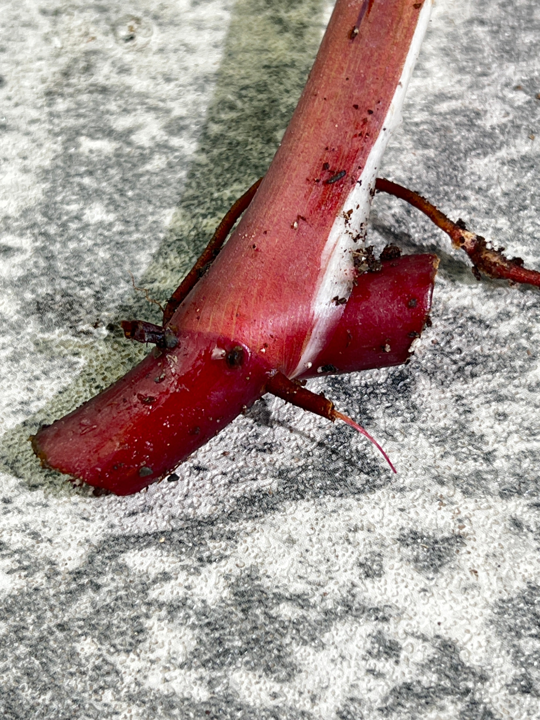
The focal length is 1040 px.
Guess how far the thin red root tip is from the lens. Report lengths in centimetres. Just the number.
13.3
Can you tell if pixel (446, 78) is more than 10 cm away from the camera? Yes or no?
Yes
Guess how far pixel (5, 449) is from the lens. Report lengths in centimetres. Just the number.
14.5
Determine whether pixel (137, 311) is located at a distance greater than 22 cm from the camera. Yes or no?
No
Distance of pixel (5, 449) relative to the thin red root tip at (366, 434)? Report lengths in centimetres. Just the number.
5.1
Could you work out the distance between pixel (137, 311) and pixel (46, 136)? Report lengths in centimetres. Just the number.
3.6
Guess how far pixel (46, 136) is from the lens. Report lengths in centimetres. Just the number.
16.5
